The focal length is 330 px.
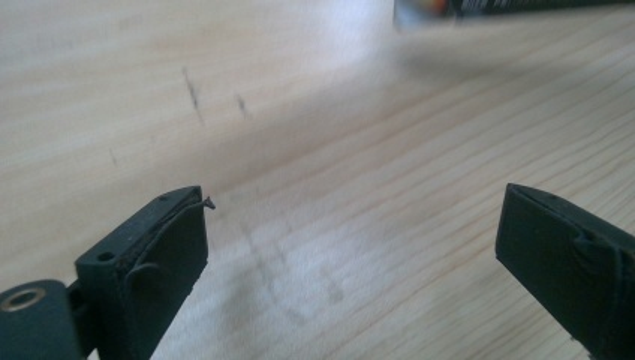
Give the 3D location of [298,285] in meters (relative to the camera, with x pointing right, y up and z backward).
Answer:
(-0.007, -0.040, -0.123)

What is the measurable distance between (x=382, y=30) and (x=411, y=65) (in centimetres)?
3.2

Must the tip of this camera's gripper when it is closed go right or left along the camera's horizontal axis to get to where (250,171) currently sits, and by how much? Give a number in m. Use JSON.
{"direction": "left", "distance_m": 0.040}

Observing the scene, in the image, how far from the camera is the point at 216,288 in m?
0.122

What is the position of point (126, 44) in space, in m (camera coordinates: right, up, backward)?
(-0.110, 0.078, -0.185)

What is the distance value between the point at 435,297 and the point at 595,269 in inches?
2.55

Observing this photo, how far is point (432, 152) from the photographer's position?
154 millimetres

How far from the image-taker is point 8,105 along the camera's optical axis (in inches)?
6.39

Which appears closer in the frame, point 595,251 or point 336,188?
point 595,251

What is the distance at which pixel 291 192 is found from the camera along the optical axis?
0.142 m

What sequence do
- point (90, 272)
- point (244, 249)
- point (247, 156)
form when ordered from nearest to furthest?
point (90, 272), point (244, 249), point (247, 156)

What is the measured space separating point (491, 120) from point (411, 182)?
59 millimetres

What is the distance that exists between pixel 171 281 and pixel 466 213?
0.118 m

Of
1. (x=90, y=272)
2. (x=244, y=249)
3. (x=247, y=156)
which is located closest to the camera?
(x=90, y=272)

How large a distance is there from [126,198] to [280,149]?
0.230 ft

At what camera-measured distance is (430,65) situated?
0.182 m

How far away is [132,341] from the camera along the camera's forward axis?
0.062 m

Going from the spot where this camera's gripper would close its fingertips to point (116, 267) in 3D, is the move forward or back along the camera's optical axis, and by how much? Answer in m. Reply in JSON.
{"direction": "back", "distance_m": 0.055}

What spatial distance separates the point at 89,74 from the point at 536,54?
0.252 m

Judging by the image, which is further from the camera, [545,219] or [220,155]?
[220,155]

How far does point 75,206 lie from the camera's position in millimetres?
137

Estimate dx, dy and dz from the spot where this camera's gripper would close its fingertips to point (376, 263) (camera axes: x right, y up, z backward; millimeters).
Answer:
(14, -25, -15)

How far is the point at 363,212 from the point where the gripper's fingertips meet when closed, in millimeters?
28

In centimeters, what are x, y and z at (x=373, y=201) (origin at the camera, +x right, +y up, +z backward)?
(2.4, -0.9, -14.1)

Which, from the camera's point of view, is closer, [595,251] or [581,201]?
[595,251]

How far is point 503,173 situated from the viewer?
150 millimetres

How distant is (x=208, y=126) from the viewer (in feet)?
0.518
